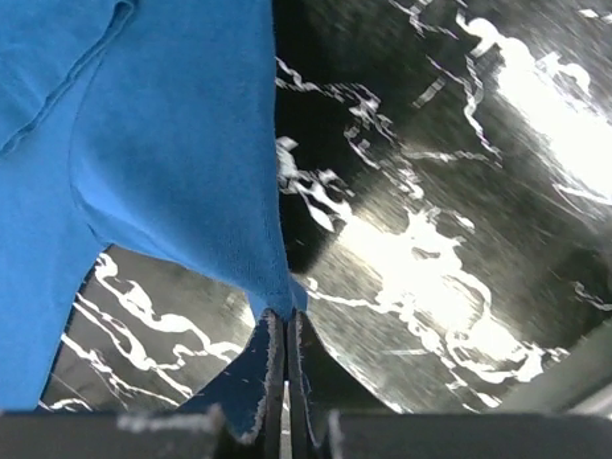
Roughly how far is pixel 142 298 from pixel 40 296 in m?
0.082

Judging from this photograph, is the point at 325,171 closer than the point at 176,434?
No

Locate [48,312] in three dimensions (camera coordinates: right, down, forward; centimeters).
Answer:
(-18.2, 5.9, 35.6)

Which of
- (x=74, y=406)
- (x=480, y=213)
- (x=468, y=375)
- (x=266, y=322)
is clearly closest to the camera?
(x=266, y=322)

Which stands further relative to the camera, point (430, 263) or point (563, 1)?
point (430, 263)

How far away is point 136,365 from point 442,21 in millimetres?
285

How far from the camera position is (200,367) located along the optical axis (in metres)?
0.337

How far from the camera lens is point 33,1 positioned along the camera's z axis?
26.1 cm

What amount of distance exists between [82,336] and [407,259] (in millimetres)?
238

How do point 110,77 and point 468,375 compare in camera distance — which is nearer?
point 110,77

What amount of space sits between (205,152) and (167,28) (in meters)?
0.063

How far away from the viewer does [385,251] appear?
0.882ft

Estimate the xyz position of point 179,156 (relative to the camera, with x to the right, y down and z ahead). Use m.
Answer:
(-0.058, -0.033, 0.235)

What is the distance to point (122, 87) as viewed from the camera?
0.825ft

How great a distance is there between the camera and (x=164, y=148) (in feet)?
0.782

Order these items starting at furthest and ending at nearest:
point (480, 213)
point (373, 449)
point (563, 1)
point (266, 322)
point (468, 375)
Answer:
point (468, 375) → point (480, 213) → point (563, 1) → point (266, 322) → point (373, 449)

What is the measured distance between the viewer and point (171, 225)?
0.228 meters

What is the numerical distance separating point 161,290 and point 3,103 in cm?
13.9

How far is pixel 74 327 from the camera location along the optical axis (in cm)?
35.7

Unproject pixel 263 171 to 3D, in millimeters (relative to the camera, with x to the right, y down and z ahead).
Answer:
(-18, -24, 213)

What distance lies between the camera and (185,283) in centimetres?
31.4

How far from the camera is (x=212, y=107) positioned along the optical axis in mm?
232

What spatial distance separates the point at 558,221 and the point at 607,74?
6.4 cm
